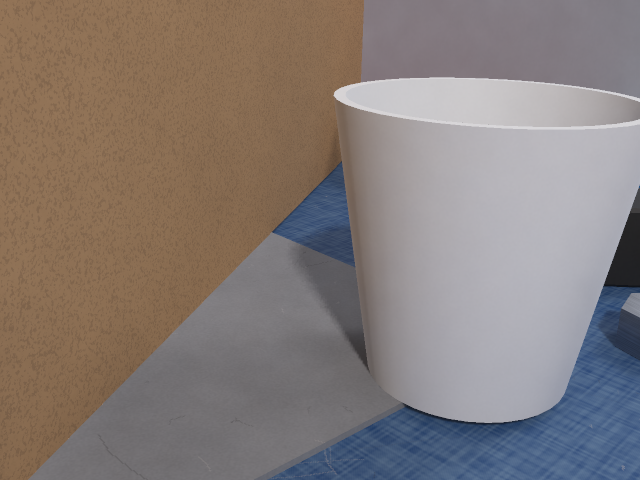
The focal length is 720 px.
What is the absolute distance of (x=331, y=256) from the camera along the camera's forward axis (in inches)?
11.91

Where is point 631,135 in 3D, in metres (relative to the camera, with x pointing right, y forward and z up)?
(0.068, 0.157, 0.023)

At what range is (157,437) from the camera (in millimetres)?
178

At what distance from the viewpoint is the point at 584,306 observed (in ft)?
0.588

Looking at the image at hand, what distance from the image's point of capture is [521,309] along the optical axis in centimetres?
17.1

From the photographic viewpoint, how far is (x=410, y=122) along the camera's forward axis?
15.7cm

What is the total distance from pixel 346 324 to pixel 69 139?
112 mm

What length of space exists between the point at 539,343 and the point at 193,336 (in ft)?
0.352

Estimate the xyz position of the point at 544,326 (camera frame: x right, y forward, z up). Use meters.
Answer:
(0.054, 0.175, -0.021)

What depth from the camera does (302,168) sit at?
0.363 metres

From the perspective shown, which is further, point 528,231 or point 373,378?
point 373,378

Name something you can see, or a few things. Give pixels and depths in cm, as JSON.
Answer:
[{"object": "cup", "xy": [483, 233], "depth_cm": 16.1}]

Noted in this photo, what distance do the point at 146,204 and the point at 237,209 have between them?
0.247 ft

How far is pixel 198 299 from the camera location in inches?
9.79

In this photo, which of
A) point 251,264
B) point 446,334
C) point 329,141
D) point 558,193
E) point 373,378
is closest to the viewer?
point 558,193

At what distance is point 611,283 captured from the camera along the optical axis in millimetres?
277

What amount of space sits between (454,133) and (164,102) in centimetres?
9.4

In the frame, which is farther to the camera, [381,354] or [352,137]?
[381,354]
